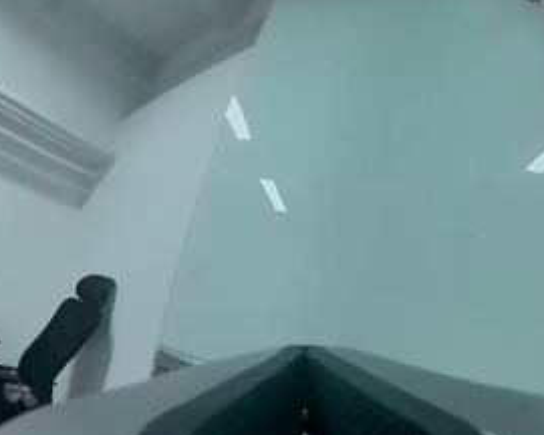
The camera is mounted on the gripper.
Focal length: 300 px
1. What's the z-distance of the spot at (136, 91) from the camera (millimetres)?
around 2666 millimetres
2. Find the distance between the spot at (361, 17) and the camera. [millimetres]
around 706 millimetres
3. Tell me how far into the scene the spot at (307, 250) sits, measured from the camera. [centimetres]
around 55.1 centimetres
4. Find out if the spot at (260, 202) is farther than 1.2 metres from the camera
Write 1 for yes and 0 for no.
0
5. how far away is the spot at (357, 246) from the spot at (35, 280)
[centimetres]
around 260.8 centimetres
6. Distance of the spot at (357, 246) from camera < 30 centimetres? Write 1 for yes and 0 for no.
0
